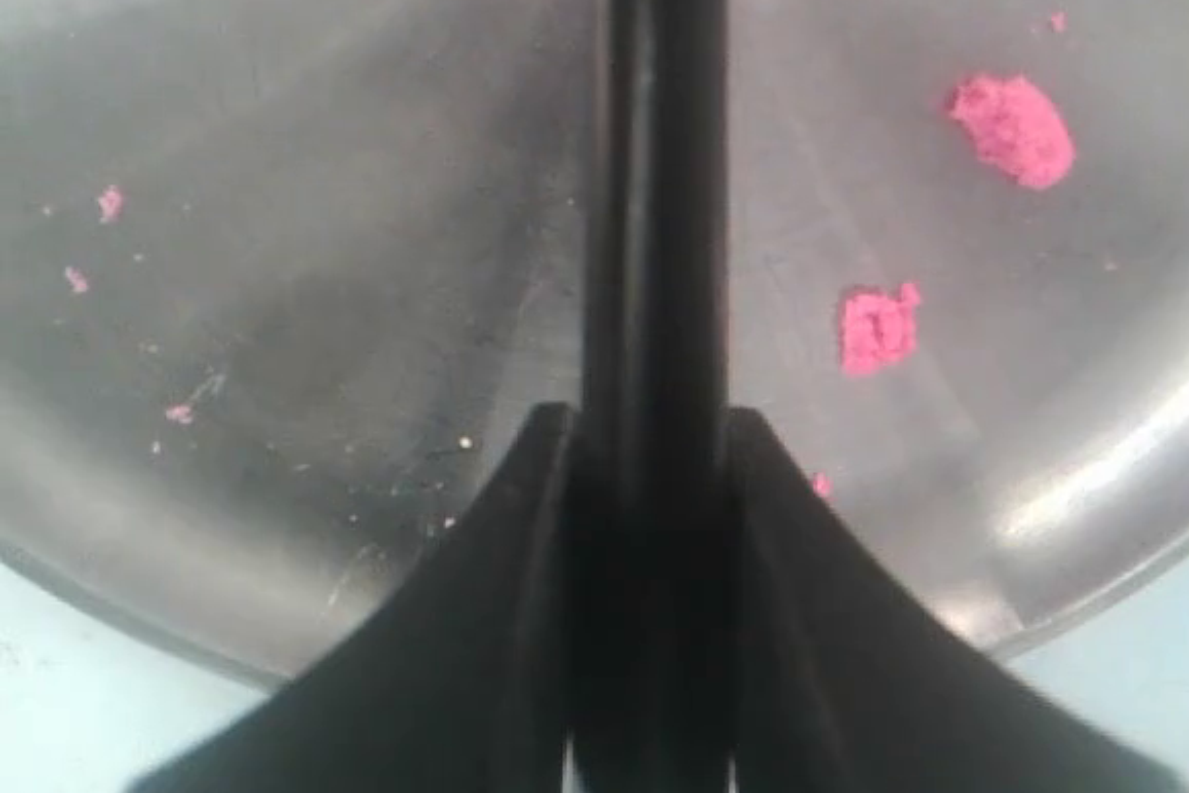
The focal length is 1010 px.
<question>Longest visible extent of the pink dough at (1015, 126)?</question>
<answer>It's about 19 mm long.</answer>
